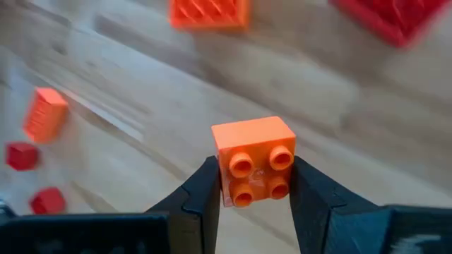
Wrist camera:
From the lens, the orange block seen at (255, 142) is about 9 cm away.
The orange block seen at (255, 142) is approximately 3 cm in width.
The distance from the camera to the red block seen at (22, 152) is 31 cm.
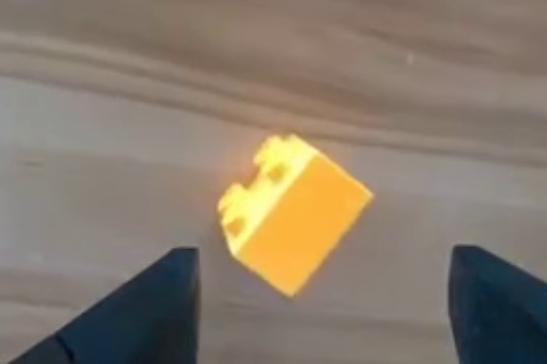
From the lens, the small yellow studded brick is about 17 cm away.
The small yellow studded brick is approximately 3 cm in width.
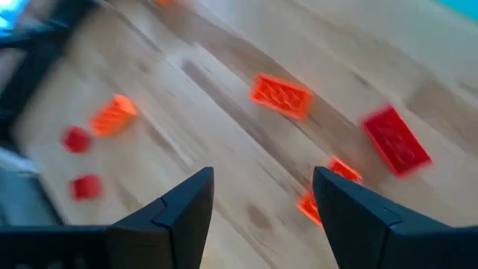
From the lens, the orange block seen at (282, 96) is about 27 cm away.
